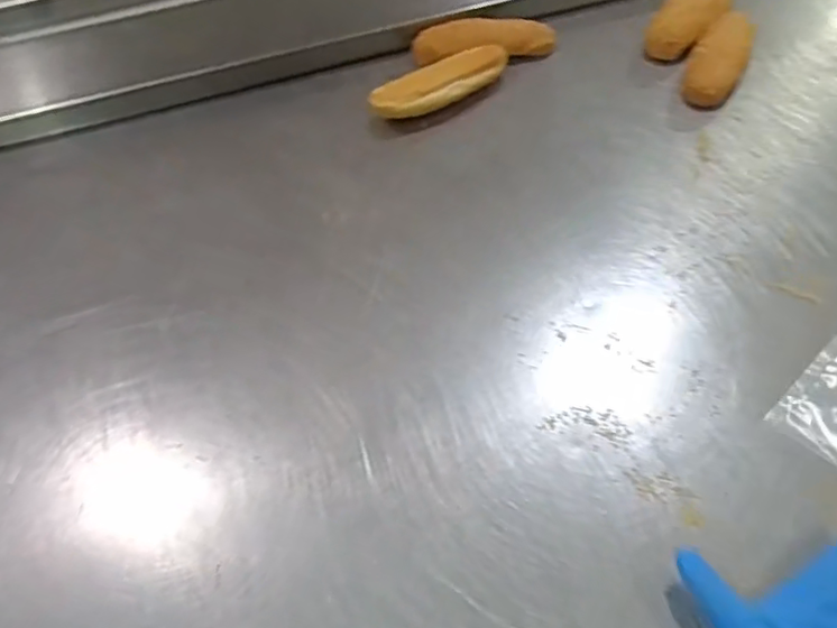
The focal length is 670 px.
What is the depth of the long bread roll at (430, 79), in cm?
81.6
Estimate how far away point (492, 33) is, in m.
0.833
